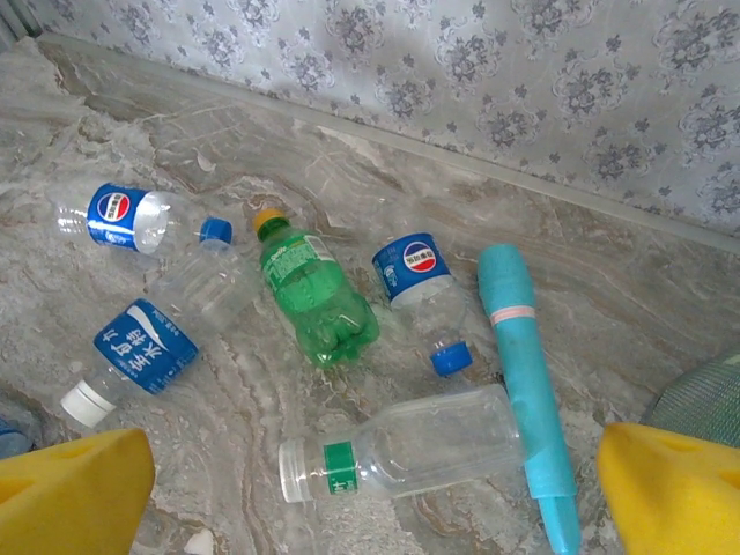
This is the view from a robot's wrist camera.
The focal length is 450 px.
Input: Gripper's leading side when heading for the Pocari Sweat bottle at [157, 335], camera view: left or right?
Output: left
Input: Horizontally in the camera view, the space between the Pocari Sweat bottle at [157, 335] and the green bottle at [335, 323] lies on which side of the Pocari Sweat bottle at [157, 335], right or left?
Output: right
